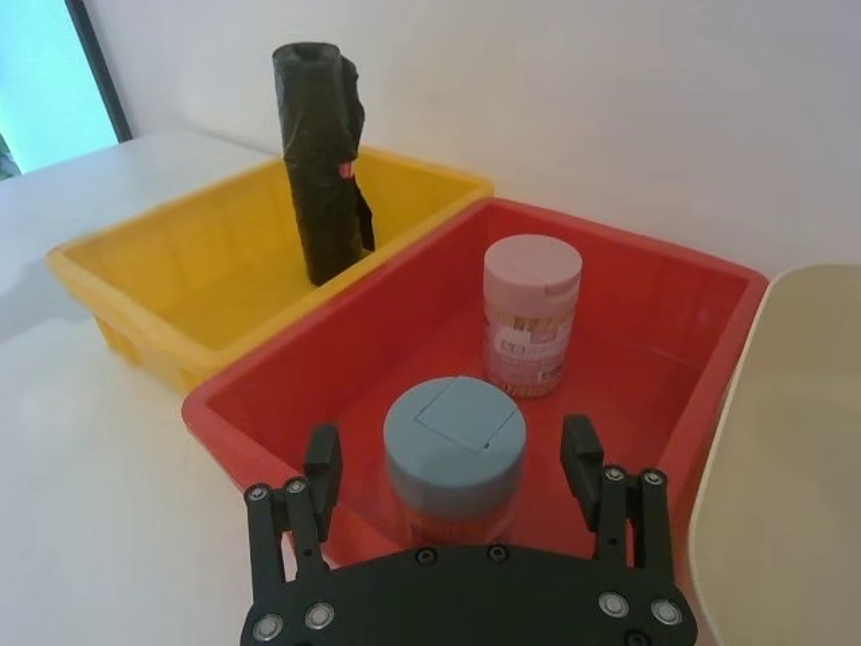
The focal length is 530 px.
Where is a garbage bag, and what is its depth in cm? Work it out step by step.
Position in the image: (320, 113)
Opposite edges: (286, 166), (355, 158)
Size in pixels = √((355 − 286)² + (166 − 158)²) = 69 px
Real size ≈ 4.4 cm
Depth = focal length × real size ÷ size in pixels = 530 × 4.4 ÷ 69 = 33.8 cm
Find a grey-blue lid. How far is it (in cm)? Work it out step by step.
Position in the image: (452, 431)
Opposite edges: (454, 377), (454, 518)
Size in pixels = 518 − 377 = 141 px
Real size ≈ 5.0 cm
Depth = focal length × real size ÷ size in pixels = 530 × 5.0 ÷ 141 = 18.8 cm
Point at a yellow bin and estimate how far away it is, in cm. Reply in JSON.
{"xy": [190, 283], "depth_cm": 39.5}
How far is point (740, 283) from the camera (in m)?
0.277
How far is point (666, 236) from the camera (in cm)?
40.1
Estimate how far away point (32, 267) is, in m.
0.438
